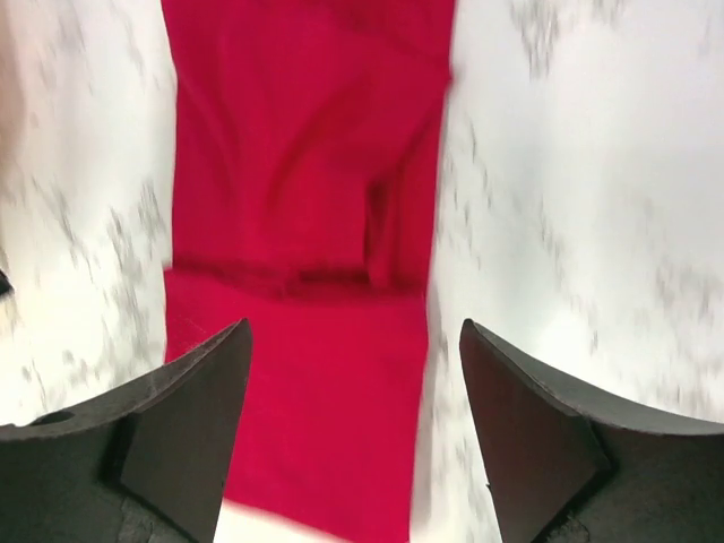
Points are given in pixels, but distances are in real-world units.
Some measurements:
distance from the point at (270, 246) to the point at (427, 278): 11.7 cm
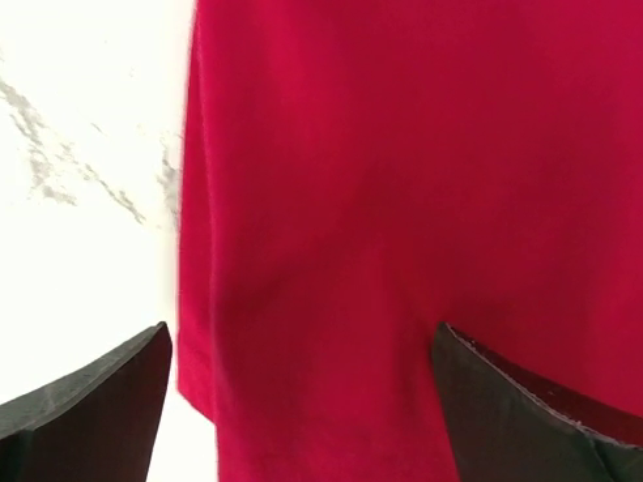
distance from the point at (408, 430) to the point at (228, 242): 8.0 cm
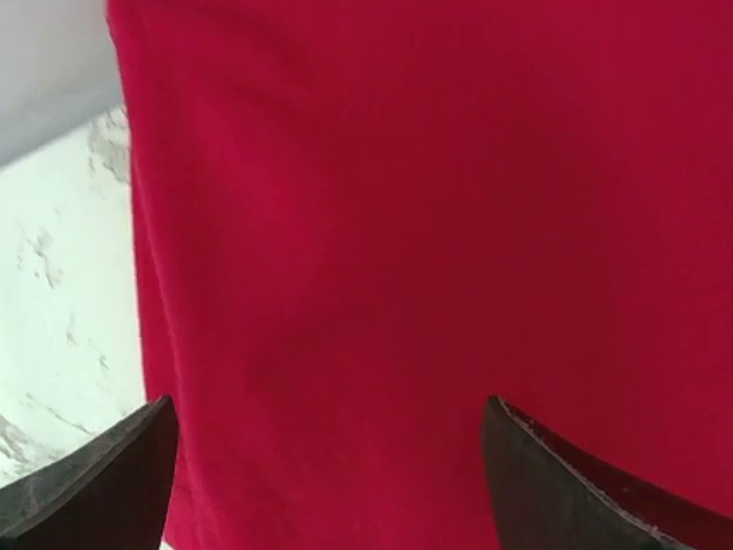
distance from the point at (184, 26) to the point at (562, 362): 14.1 cm
